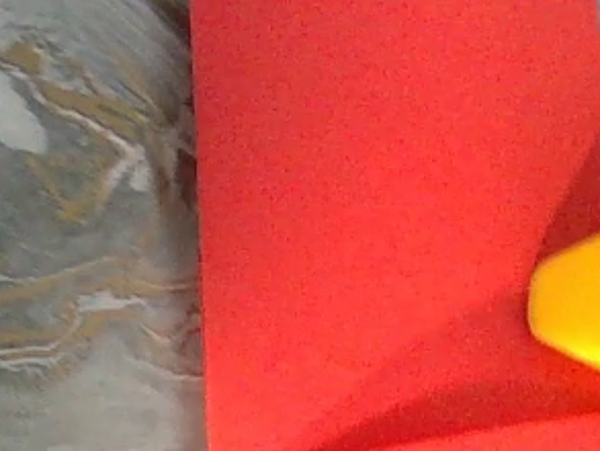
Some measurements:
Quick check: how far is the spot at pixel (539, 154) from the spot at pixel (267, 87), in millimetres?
63 mm

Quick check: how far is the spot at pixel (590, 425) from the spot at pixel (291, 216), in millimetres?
76 mm

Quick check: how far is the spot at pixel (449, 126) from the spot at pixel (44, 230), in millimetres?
82 mm

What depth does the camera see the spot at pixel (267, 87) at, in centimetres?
15.1 cm

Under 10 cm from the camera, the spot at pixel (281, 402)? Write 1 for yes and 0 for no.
0

